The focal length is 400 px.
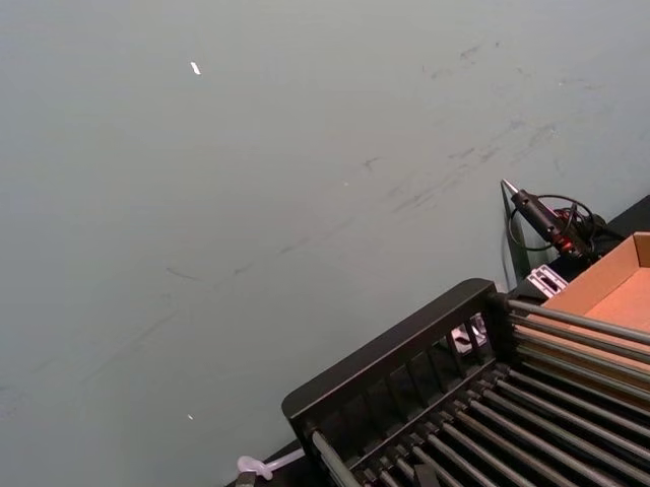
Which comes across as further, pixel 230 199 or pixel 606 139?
pixel 606 139

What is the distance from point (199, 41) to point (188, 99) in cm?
5.1

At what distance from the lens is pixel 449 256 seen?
0.48m

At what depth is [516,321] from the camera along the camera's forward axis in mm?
345

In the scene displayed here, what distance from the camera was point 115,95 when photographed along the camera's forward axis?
0.32 m

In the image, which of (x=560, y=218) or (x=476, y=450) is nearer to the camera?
(x=476, y=450)

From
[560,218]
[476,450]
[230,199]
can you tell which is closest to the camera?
[476,450]

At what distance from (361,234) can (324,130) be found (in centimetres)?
11.4

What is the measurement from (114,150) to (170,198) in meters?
0.06

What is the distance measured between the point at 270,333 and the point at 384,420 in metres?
0.14

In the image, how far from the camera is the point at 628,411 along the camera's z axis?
27.3 cm

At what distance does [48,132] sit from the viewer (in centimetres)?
31.1

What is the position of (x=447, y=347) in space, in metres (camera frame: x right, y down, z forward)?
(0.110, 0.096, 0.373)

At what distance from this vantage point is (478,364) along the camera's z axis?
1.195 ft

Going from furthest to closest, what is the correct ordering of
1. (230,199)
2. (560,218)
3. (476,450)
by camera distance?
(560,218) → (230,199) → (476,450)

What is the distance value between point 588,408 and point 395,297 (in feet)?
0.70

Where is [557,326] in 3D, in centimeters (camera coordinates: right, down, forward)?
(18.4, 6.7, 32.3)

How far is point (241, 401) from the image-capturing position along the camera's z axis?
0.41 m

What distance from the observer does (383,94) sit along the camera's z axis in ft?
1.37

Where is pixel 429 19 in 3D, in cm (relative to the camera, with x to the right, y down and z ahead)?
(10.7, -23.8, 42.4)

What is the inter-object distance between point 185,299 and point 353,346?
188mm

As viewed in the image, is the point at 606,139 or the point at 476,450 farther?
the point at 606,139

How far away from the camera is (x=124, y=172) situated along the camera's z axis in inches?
13.17
